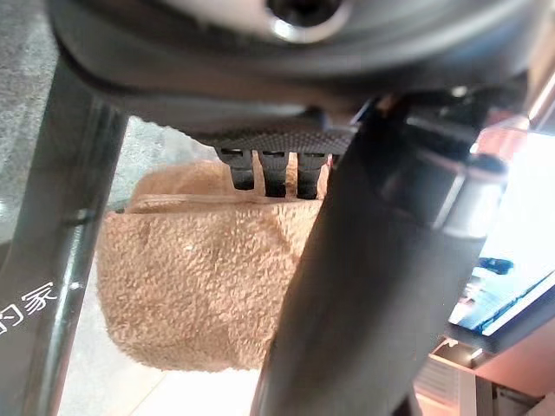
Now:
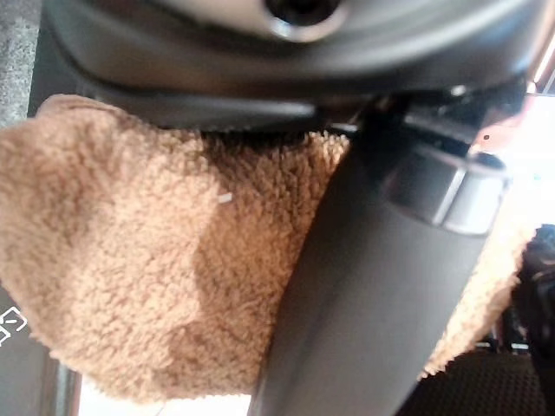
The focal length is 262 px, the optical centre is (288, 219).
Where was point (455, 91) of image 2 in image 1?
on the gripper
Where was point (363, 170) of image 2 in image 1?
on the gripper
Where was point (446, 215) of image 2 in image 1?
moved
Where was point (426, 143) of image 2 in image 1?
on the gripper
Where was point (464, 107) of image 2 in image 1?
on the gripper
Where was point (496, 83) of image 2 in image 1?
on the gripper
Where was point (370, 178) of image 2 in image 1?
on the gripper
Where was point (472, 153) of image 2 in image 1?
on the gripper
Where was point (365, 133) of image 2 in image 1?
on the gripper
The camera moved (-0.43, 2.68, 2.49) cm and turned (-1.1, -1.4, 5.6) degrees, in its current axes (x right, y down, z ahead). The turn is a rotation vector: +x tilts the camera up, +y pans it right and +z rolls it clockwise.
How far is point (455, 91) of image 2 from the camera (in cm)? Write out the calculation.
In image 1: it moves with the camera, so can't triangulate
Depth ≈ 5.3 cm
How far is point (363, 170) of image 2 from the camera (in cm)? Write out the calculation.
In image 1: it moves with the camera, so can't triangulate
Depth ≈ 6.3 cm
